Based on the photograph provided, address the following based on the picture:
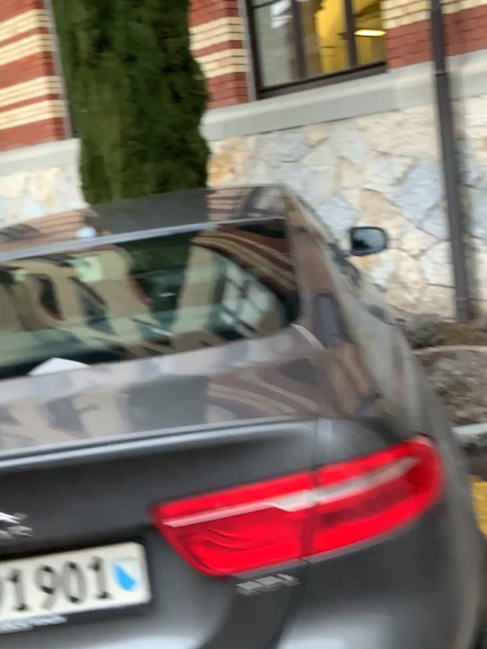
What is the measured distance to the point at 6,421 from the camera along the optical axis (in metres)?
1.41

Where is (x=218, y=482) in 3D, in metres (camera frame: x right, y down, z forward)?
(-0.04, 0.26, 1.35)

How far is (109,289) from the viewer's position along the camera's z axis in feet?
6.83

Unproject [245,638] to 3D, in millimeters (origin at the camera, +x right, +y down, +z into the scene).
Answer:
(4, 526, 1396)

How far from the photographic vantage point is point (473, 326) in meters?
4.65

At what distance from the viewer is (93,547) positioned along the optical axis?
1.41 meters

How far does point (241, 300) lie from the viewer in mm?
2021

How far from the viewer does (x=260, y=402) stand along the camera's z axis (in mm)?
1498

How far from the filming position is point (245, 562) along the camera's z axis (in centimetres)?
138

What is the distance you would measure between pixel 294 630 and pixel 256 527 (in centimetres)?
18

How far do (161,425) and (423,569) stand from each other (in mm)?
591

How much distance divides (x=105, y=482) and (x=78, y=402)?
18 cm

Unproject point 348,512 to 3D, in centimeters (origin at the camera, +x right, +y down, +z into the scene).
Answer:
(18, 32, 140)

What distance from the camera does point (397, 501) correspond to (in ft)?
4.74

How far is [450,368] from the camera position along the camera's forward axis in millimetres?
4183
